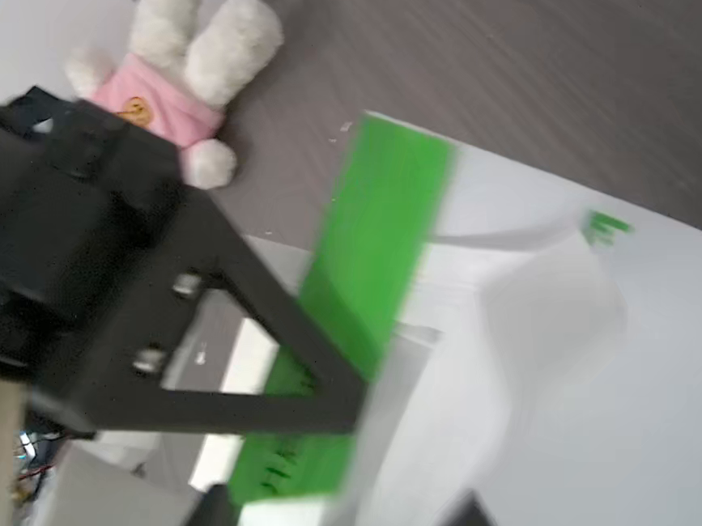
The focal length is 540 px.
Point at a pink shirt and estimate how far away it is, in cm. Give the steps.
Position in the image: (136, 93)
Edge pixels: (111, 76), (204, 139)
Size in pixels = √((204 − 111)² + (139 − 76)²) = 112 px
True size ≈ 11.1 cm
Depth = focal length × true size ÷ size in pixels = 540 × 11.1 ÷ 112 = 53.5 cm
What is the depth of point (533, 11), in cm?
44.3
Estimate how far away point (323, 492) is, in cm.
15.5
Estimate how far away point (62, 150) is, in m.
0.128
